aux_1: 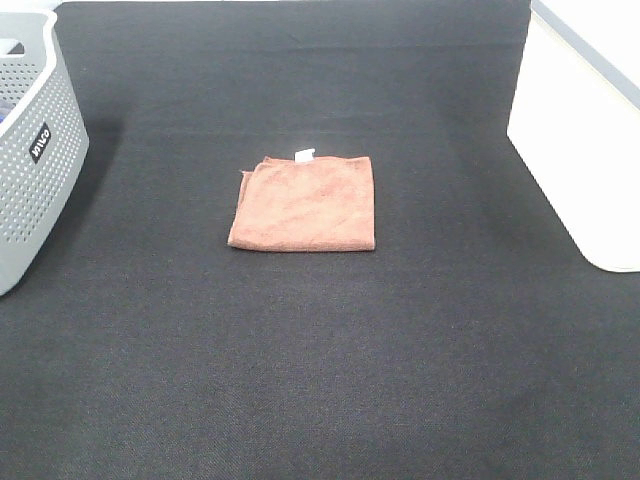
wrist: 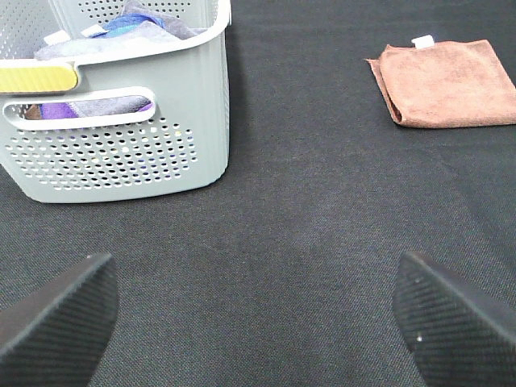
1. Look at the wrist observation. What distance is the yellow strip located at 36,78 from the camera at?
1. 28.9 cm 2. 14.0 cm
1
